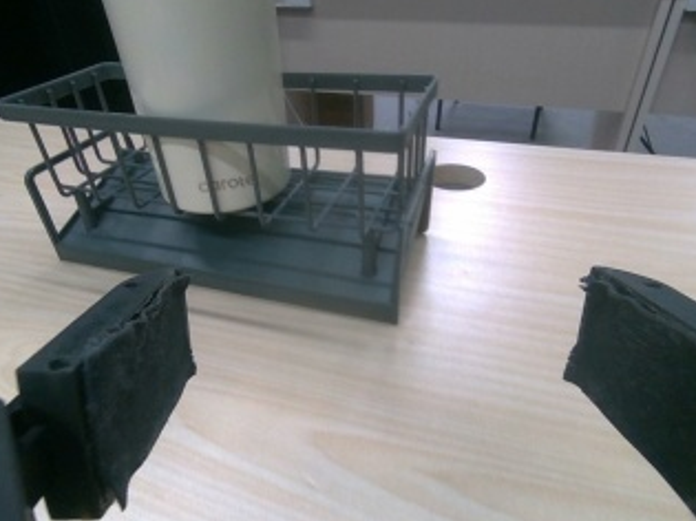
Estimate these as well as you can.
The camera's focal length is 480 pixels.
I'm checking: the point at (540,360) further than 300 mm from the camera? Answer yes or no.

No

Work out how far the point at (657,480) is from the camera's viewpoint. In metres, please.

I'd say 0.185 m.

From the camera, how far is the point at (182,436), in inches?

Looks like 8.1 in.

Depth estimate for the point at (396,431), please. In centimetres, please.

Approximately 20.5 cm.

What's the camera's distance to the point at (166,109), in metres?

Close to 0.232 m.

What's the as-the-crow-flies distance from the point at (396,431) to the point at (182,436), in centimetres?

They're about 9.2 cm apart.

